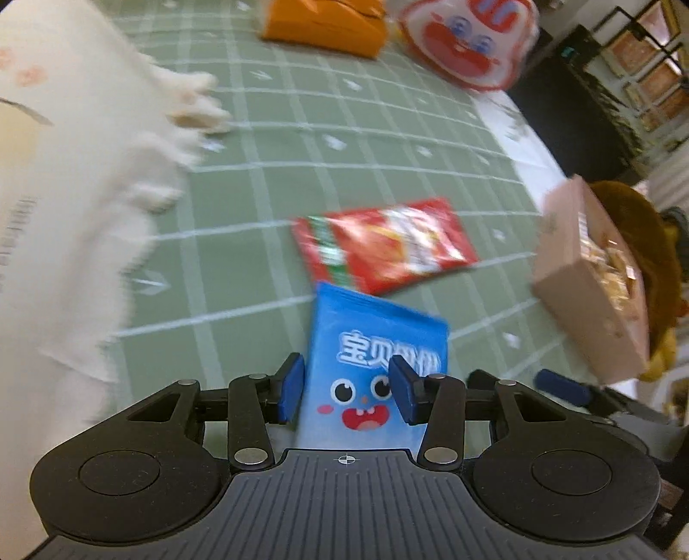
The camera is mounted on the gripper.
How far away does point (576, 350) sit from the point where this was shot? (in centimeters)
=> 28.5 cm
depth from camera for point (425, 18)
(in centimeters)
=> 33.5 cm
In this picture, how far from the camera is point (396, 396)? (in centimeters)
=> 12.9 cm
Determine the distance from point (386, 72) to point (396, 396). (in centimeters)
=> 37.7 cm
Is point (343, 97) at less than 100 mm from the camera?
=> no
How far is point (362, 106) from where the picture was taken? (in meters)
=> 0.285 m
